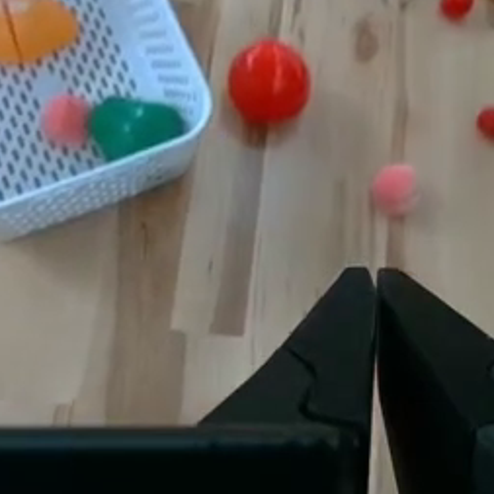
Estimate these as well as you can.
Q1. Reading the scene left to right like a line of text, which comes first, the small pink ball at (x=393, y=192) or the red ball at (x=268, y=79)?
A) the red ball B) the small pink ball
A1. A

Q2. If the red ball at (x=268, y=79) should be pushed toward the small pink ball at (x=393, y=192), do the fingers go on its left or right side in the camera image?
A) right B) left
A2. B

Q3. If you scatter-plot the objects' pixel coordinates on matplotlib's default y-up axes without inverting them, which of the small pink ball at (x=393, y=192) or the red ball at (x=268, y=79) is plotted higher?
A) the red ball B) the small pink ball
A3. B

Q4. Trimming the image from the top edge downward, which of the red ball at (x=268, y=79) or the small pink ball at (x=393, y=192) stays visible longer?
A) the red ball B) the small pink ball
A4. B

